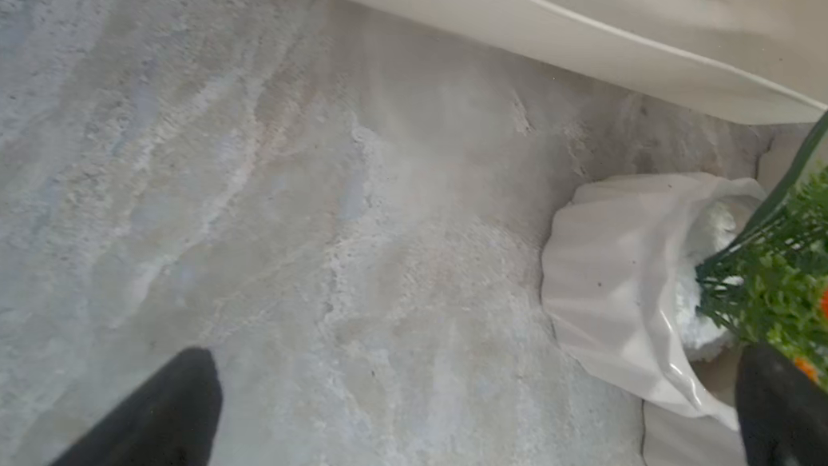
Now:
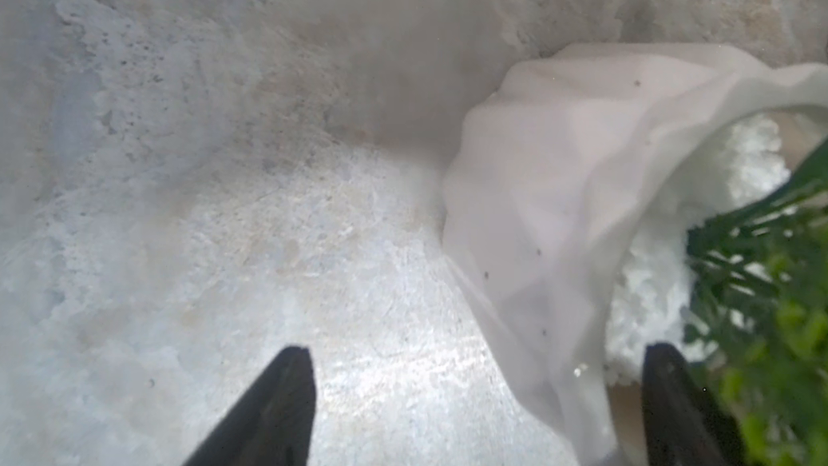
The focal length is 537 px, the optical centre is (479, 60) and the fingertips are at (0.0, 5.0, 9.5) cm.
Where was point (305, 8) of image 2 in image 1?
[472, 143]
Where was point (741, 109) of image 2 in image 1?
[720, 194]
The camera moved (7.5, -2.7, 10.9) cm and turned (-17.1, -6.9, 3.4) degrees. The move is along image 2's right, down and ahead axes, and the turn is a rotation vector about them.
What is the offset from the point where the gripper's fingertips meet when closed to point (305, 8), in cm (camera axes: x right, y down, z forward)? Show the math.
Same point in image 1: (472, 143)
Lens distortion: small
With the camera's turn undone = (472, 143) rotated by (17.1, 6.9, -3.4) degrees = (537, -20)
Disparity in x = 537 - 305 = 232 px
Pixels from centre = 537 - 479 = 58 px
Depth = (focal length * move right - pixels from centre * move ahead) / disparity = (537 * 7.5 - 58 * 10.9) / 232 = (4027.5 - 632.2) / 232 = 3395.3 / 232 = 14.6 cm
Right of the camera = (x - centre x) * depth / focal length = (305 - 479) * 14.6 / 537 = -4.7 cm
Down from the camera = (y - centre y) * depth / focal length = (8 - 60) * 14.6 / 537 = -1.4 cm
From the fingertips = (right, down, depth) - fingertips = (-4.7, -1.4, 14.6) - (0.0, 5.0, 9.5) = (-4.7, -6.4, 5.1) cm
Between the fingers? no
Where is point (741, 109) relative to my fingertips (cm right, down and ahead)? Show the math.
Same point in image 1: (720, 194)
Lens distortion: small, but non-square pixels can throw off triangulation
Depth: about 9.1 cm
Right of the camera = (x - centre x) * depth / focal length = (741 - 479) * 9.1 / 537 = 4.4 cm
Down from the camera = (y - centre y) * depth / focal length = (109 - 60) * 9.1 / 537 = 0.8 cm
From the fingertips = (right, down, depth) - fingertips = (4.4, 0.8, 9.1) - (0.0, 5.0, 9.5) = (4.4, -4.2, -0.4) cm
Between the fingers? no
